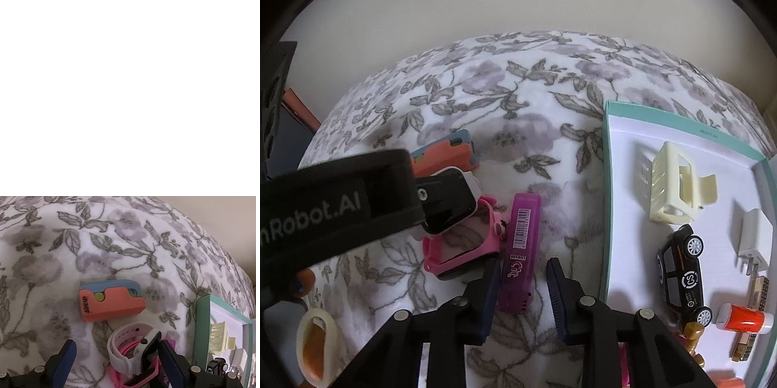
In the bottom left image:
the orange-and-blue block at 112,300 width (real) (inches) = 1.6
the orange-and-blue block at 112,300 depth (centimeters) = 13.8
